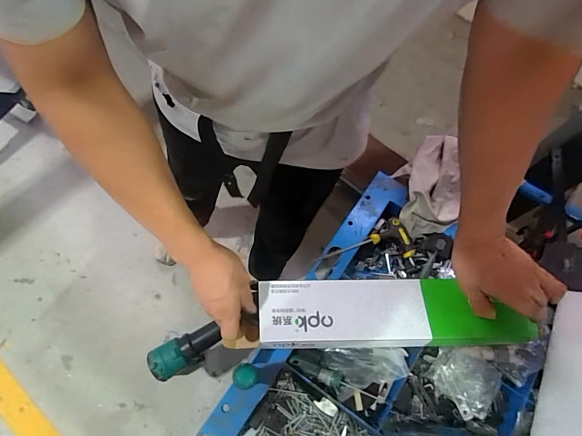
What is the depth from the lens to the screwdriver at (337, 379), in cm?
52.0
